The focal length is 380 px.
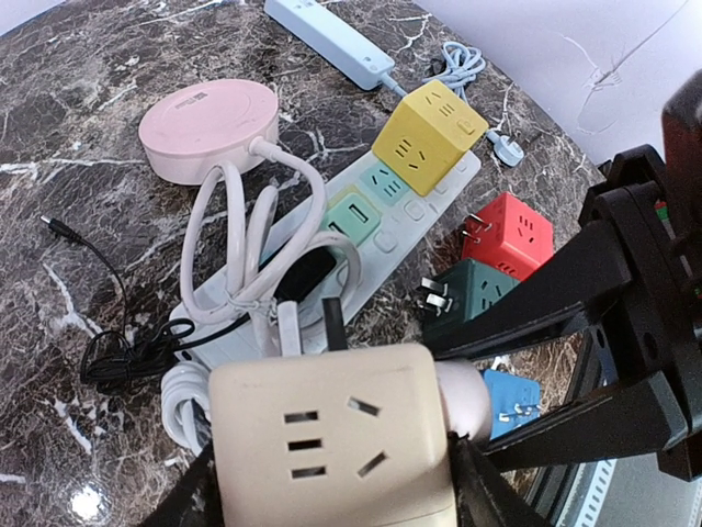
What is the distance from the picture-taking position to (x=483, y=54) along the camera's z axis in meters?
0.572

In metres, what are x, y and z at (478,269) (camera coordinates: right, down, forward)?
(0.096, 0.003, 0.253)

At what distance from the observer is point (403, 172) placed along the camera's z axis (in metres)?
0.289

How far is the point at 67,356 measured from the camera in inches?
7.43

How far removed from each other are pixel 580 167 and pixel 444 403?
0.557 m

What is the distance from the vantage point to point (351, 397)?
0.263ft

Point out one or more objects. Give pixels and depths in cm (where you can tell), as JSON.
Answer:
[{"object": "beige socket cube", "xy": [329, 439], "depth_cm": 7.6}, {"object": "white power strip", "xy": [378, 220], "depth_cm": 27.2}, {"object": "pink round hub", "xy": [208, 126], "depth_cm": 22.7}, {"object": "yellow cube", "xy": [430, 134], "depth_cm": 25.5}, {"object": "green cube", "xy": [474, 291], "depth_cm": 24.4}, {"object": "looped white cable", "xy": [219, 242]}]

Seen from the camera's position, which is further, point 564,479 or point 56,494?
point 564,479

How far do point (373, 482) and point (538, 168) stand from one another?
472 mm

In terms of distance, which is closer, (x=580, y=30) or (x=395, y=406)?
(x=395, y=406)

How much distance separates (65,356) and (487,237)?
1.053 feet

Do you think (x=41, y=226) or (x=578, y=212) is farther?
(x=578, y=212)

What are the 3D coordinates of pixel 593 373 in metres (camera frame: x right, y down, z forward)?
(0.278, 0.120, 0.339)

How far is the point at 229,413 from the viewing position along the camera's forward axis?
76 mm

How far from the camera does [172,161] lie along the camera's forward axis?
21.7cm

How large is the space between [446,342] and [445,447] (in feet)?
0.121

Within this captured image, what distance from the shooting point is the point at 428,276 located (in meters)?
0.309

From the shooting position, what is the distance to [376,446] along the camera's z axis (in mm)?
76
